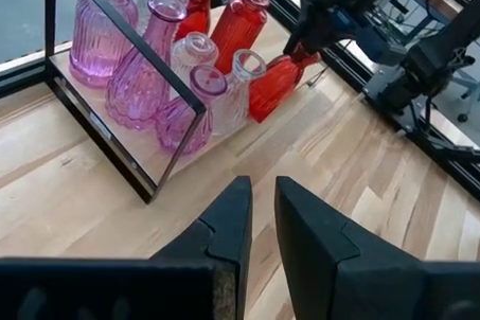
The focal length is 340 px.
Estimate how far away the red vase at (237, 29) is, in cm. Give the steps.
Physical span ~ 4.9 cm
Endpoints: (220, 20), (255, 39)
Apparent span = sqrt((255 - 220)**2 + (39 - 20)**2) = 40 px
Distance = focal length * physical span / apparent span = 340 * 4.9 / 40 = 41.7 cm
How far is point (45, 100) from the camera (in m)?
0.409
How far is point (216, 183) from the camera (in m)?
0.444
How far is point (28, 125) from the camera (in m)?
0.382
